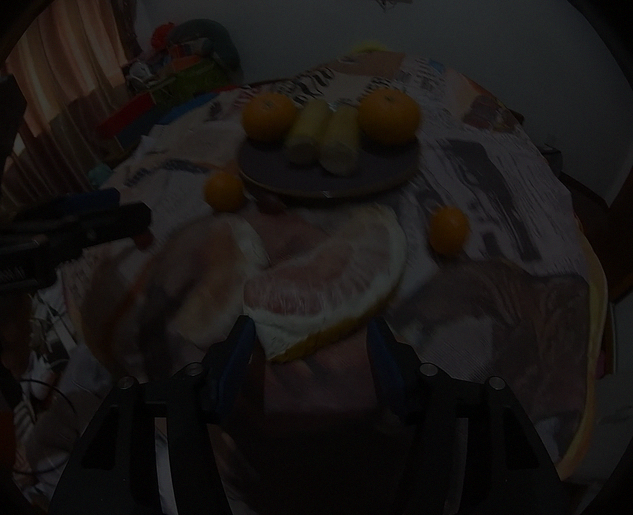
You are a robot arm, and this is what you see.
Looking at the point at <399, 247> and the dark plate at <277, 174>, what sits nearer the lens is the point at <399, 247>.
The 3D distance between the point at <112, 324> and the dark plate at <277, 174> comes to 7.9 inches.
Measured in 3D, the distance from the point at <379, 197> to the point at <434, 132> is 6.2 inches.
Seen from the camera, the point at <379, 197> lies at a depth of 7.4 inches.
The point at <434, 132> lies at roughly 9.6 inches from the camera.
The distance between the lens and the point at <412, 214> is 6.8 inches.
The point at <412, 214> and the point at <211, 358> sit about 6.5 inches from each other.
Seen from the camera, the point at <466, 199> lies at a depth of 7.0 inches.
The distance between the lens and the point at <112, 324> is 5.7 inches.
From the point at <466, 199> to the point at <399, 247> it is 4.2 inches.
